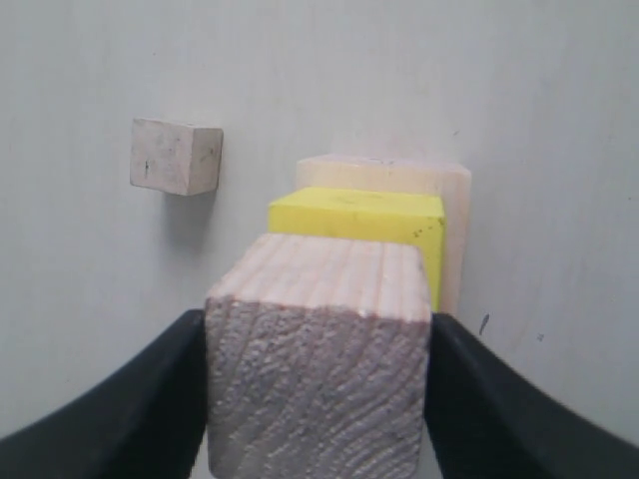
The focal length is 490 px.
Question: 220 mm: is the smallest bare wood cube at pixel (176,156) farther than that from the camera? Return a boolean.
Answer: true

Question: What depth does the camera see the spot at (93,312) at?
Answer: Maybe 357 mm.

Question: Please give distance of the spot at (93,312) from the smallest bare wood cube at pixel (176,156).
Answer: It's about 152 mm.

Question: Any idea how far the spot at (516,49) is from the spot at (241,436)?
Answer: My estimate is 263 mm.

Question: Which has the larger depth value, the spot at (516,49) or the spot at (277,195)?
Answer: The farther one is the spot at (277,195).

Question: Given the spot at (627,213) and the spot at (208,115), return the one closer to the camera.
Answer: Should be the spot at (627,213).

